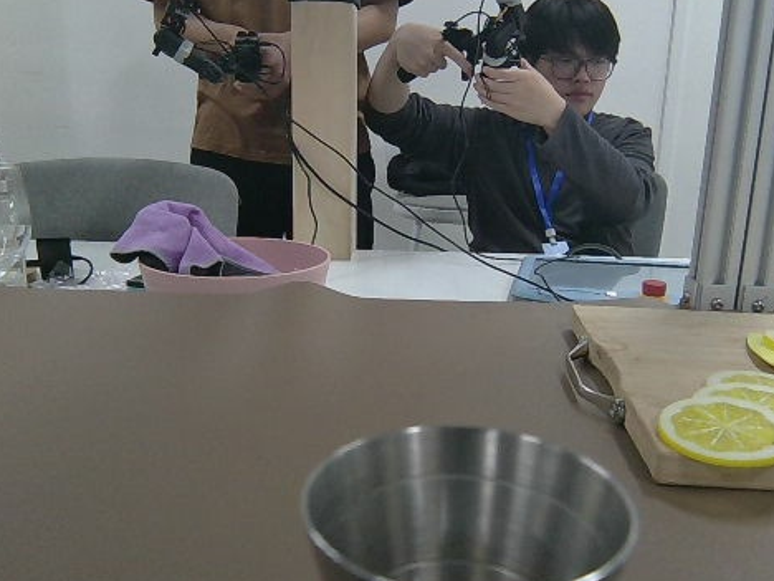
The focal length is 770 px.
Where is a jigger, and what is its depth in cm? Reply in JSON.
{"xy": [470, 543], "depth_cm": 13.1}
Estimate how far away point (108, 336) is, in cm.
52.8
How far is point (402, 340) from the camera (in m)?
0.542
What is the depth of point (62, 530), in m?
0.305
